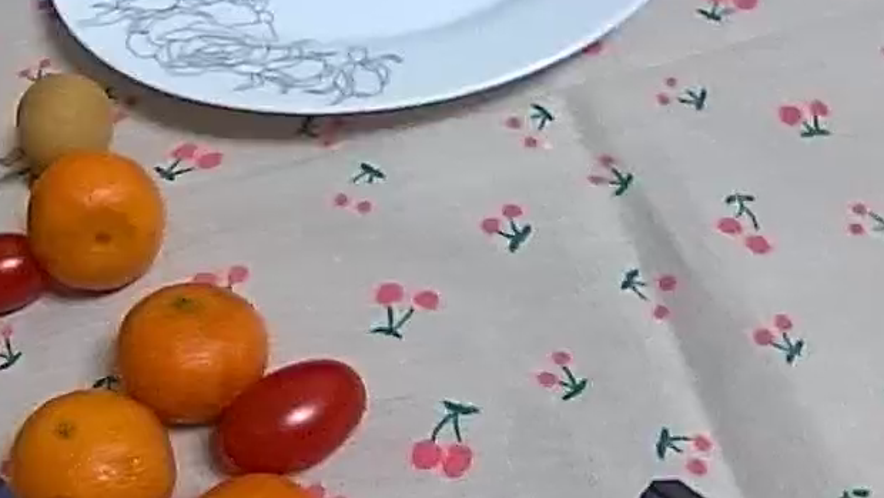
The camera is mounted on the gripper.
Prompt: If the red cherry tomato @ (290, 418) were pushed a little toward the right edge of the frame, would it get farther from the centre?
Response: No

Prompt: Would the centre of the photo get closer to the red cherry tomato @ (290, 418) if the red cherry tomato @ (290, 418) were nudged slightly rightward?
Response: Yes

